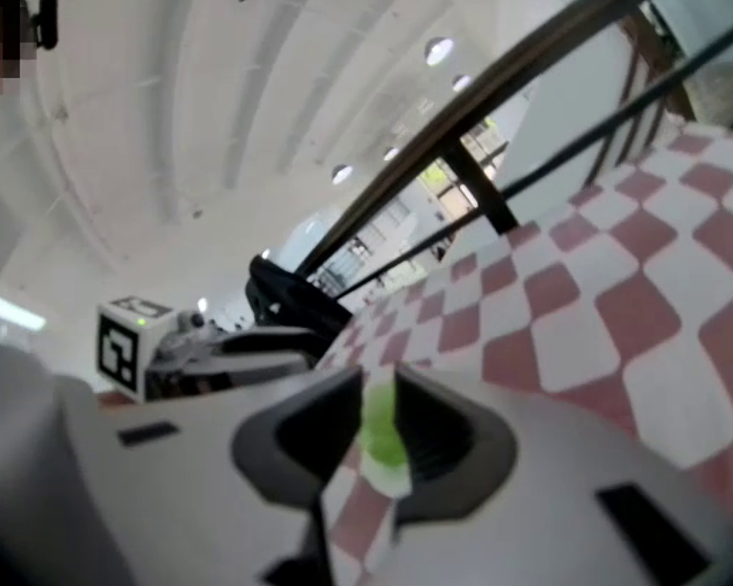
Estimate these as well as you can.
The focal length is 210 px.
how far between the surface at (x=223, y=122) and the surface at (x=553, y=356)
4.26 meters.

does the surface at (x=293, y=146) sit further than 10 meters away from the lens
Return a boolean.
False

Looking at this photo, what's the depth of the surface at (x=176, y=290)?
3.54 meters.

How far is the surface at (x=230, y=192) from me, looking through this camera?
3.94 meters.

Which one is closer up, the surface at (x=512, y=321) or the surface at (x=223, y=122)?
The surface at (x=512, y=321).

How far away from the viewer does the surface at (x=553, y=356) sit?
0.16 meters.

For this image, is the surface at (x=402, y=295) less than 0.3 meters away from the camera? Return a boolean.
False

